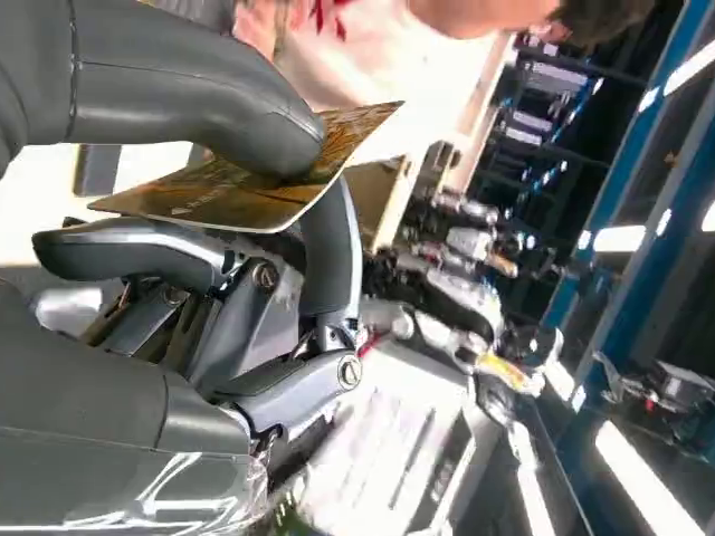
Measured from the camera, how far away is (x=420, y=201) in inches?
172.39

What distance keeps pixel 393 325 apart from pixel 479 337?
0.36 metres

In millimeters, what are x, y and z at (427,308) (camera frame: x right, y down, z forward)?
(289, 172, 2068)

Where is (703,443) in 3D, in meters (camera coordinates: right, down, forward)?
(1.279, 0.655, 1.882)

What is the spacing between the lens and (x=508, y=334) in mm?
2211

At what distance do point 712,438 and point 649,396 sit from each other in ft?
0.77

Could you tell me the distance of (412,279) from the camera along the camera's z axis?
2189 millimetres

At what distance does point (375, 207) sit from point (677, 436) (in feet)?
5.64

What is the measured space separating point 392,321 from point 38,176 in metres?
1.60

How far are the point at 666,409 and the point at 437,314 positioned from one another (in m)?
0.99

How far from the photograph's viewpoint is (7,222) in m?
0.45

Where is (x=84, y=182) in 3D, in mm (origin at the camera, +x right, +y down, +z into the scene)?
(-305, -96, 516)

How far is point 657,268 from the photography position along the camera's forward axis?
3997 mm

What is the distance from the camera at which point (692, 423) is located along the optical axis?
1957 millimetres

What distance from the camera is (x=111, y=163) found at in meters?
0.54

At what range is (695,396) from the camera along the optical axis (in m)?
1.95

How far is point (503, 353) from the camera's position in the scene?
2193mm
